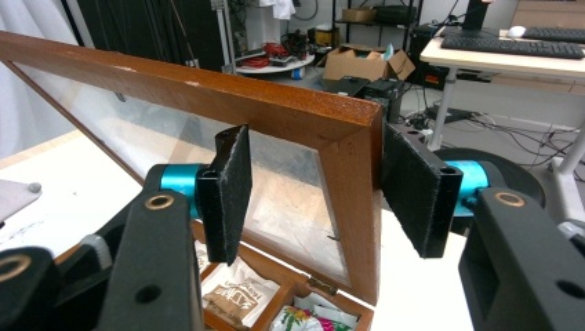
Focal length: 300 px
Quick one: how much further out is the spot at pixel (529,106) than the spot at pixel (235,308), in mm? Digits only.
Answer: 1125
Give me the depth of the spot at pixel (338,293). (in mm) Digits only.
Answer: 227
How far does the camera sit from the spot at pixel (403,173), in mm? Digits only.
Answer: 96
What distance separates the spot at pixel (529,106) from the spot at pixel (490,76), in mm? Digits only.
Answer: 231
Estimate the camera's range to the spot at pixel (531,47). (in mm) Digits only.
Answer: 1041
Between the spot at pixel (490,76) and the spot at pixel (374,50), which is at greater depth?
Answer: spot at pixel (374,50)
